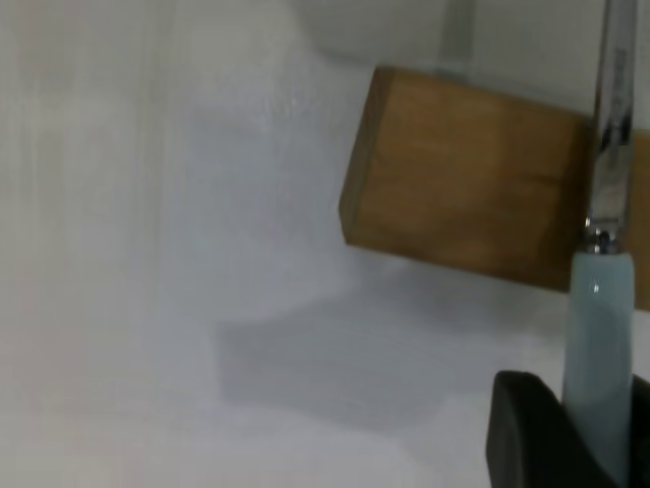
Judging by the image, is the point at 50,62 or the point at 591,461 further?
the point at 50,62

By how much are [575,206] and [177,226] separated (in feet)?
0.27

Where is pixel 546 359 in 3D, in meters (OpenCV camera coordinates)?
(0.055, 0.029, 0.155)

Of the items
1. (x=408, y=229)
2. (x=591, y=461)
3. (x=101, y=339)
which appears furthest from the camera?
(x=101, y=339)

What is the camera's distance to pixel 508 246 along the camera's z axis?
11.6cm

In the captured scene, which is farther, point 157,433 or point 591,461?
point 157,433

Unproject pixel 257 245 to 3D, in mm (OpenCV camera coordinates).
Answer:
(-16, 0, 143)

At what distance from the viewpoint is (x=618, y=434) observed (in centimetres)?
10.2

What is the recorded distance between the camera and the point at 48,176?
0.14 metres

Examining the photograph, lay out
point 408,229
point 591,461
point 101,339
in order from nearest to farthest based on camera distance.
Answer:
point 591,461
point 408,229
point 101,339

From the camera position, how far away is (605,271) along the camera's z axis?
3.99 inches

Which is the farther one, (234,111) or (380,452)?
(380,452)

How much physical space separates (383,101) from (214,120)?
41 mm

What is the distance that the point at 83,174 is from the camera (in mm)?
137

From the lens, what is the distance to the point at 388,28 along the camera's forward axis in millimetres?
132

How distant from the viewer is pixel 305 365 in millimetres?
153

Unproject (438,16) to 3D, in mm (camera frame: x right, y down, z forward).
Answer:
(24, -48, 132)

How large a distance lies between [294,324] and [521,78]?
0.08 m

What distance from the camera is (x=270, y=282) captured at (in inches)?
5.75

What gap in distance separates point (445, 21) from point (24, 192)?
0.10 meters

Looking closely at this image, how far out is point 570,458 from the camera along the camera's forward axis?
0.300 feet
